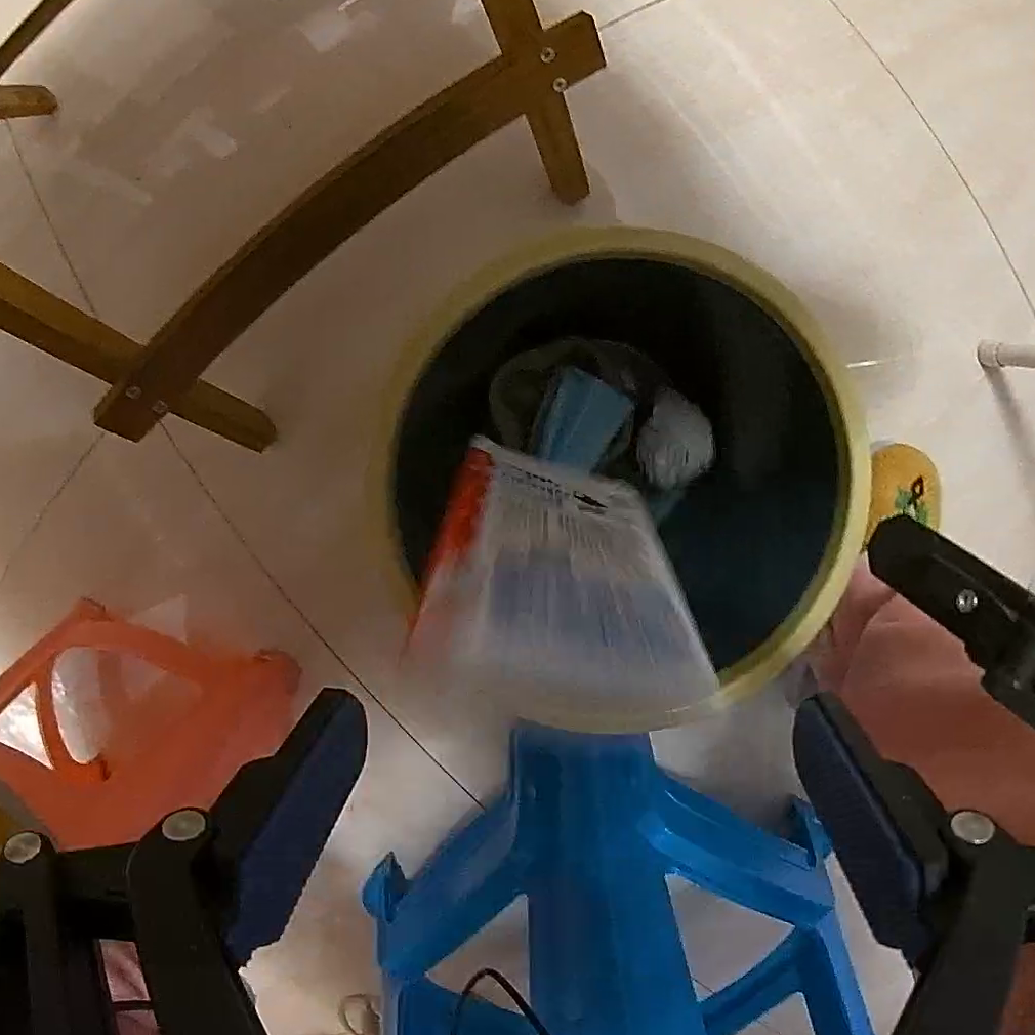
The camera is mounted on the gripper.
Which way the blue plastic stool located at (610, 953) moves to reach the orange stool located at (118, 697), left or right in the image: left.
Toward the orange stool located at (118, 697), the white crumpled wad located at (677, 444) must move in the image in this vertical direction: down.
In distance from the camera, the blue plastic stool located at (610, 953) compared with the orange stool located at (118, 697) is closer.
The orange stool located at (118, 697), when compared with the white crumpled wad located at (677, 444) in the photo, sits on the left.
